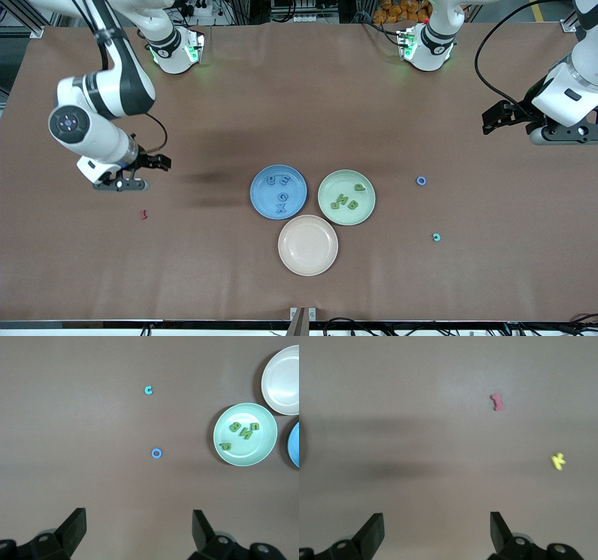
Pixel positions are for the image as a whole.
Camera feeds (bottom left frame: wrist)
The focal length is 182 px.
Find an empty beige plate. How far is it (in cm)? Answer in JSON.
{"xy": [283, 380], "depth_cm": 55.1}
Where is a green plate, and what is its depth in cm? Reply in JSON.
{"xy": [252, 448], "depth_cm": 58.6}
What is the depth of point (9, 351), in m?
0.556
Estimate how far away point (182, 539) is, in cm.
65.0
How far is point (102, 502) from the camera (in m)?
0.634
